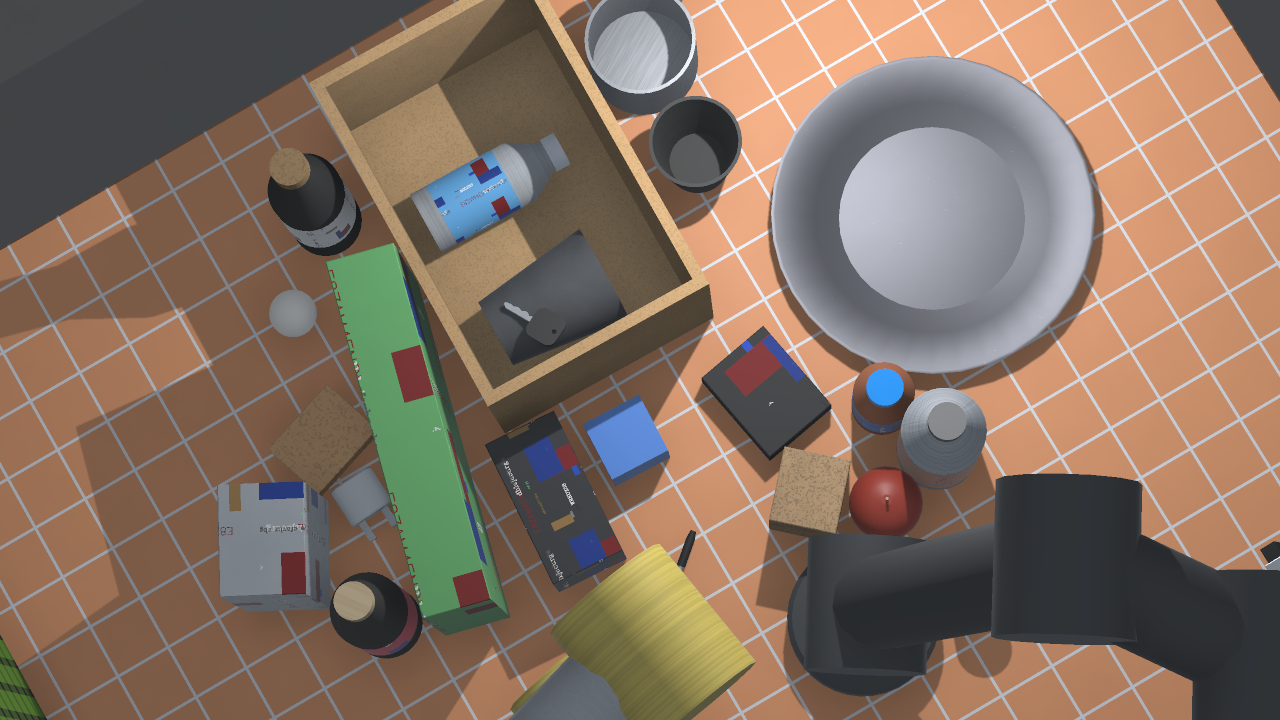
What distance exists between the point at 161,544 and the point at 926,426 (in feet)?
2.156

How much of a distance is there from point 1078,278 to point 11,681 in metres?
0.937

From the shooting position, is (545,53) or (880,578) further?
(545,53)

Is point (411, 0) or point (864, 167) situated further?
point (411, 0)

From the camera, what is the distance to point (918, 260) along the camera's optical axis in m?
2.946

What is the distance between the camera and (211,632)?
2.929 meters

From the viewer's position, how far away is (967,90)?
295.4cm

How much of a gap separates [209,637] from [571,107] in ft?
1.768

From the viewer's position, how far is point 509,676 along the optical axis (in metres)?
2.913

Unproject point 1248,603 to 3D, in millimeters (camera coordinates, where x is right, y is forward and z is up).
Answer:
(393, 2274, -157)

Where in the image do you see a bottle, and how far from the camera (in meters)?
(941, 438), 2.742 meters

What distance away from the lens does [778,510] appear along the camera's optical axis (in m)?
2.847

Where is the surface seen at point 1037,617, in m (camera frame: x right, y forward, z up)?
(0.254, 2.248, -0.165)

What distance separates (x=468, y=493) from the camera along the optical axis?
111.27 inches

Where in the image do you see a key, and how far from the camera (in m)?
[541, 324], 2.868 m

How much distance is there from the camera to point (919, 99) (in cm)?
295.8

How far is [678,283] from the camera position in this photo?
2.952 m

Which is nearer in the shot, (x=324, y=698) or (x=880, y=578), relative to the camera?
(x=880, y=578)

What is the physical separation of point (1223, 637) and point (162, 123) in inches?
76.54
